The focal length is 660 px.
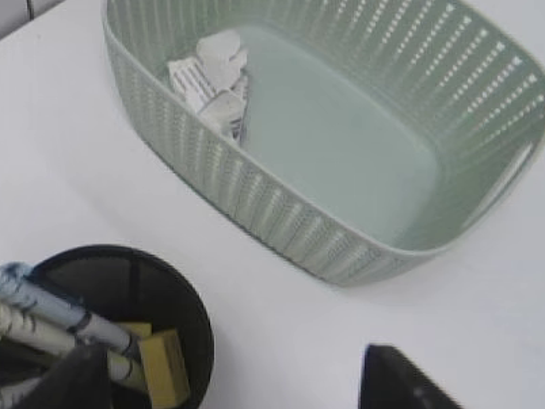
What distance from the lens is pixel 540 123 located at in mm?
339

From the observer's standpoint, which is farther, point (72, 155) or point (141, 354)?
point (72, 155)

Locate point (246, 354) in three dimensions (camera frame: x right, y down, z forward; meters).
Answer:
(-0.014, 0.078, 0.347)

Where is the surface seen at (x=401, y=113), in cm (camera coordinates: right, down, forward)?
(8.0, -5.7, 42.5)

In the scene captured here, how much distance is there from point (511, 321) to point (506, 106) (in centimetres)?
12.0

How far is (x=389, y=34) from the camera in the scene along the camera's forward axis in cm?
39.9

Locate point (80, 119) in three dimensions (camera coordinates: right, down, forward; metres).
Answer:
(-0.112, -0.050, 0.384)

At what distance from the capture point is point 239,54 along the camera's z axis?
383 mm

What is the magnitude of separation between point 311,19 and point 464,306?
19.6 centimetres

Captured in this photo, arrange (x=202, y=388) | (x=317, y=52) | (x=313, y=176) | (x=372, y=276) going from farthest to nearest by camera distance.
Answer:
(x=317, y=52) > (x=313, y=176) > (x=372, y=276) > (x=202, y=388)

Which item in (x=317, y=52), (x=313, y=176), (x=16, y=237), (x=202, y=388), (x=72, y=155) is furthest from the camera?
(x=317, y=52)

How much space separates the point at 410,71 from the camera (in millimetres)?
407

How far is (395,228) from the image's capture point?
0.40m

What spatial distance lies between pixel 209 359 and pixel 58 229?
5.36 inches

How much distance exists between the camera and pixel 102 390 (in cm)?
10.8

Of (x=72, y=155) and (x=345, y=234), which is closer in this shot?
(x=345, y=234)

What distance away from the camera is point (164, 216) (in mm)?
369

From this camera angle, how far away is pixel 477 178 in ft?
1.20

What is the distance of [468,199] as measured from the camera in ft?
1.15

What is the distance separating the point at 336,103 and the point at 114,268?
0.21 metres

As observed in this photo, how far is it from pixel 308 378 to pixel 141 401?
0.10 meters

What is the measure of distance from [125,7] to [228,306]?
16.4 cm

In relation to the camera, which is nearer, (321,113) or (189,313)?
(189,313)
